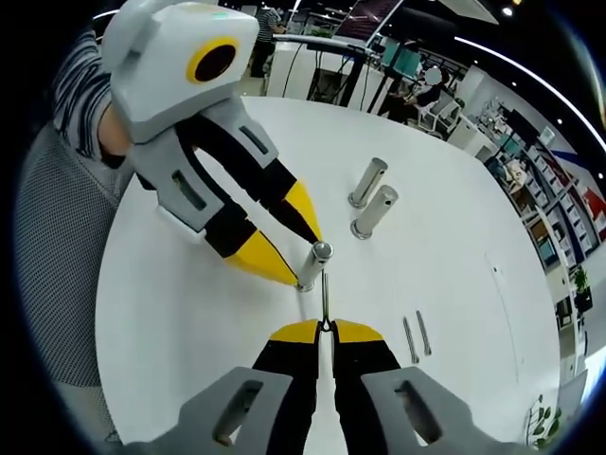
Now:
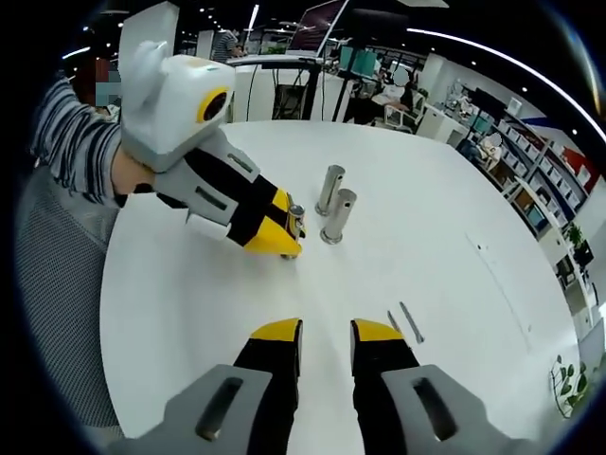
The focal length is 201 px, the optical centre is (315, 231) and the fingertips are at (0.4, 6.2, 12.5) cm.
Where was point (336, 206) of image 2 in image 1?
[375, 201]
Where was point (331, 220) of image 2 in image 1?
[365, 214]
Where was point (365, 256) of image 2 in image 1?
[391, 257]
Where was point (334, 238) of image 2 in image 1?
[364, 233]
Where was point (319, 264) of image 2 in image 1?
[347, 259]
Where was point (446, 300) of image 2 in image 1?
[457, 315]
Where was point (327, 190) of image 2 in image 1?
[365, 182]
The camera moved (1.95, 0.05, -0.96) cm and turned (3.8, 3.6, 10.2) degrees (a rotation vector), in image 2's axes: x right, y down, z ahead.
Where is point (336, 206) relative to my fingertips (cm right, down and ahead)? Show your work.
Same point in image 1: (375, 201)
Lens distortion: too large to triangulate
Depth ~ 19.8 cm
Right of the camera = (x - centre x) * depth / focal length = (336 - 315) * 19.8 / 201 = 2.1 cm
Down from the camera = (y - centre y) * depth / focal length = (206 - 231) * 19.8 / 201 = -2.5 cm
Offset = (right, down, depth) - fingertips = (2.1, -2.5, 19.8) - (0.4, 6.2, 12.5) = (1.7, -8.7, 7.3) cm
Between the fingers? no
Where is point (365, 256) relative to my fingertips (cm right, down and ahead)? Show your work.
Same point in image 1: (391, 257)
Lens distortion: too large to triangulate
Depth ~ 22.9 cm
Right of the camera = (x - centre x) * depth / focal length = (365 - 315) * 22.9 / 201 = 5.7 cm
Down from the camera = (y - centre y) * depth / focal length = (256 - 231) * 22.9 / 201 = 2.8 cm
Offset = (right, down, depth) - fingertips = (5.7, 2.8, 22.9) - (0.4, 6.2, 12.5) = (5.3, -3.4, 10.4) cm
Between the fingers? no
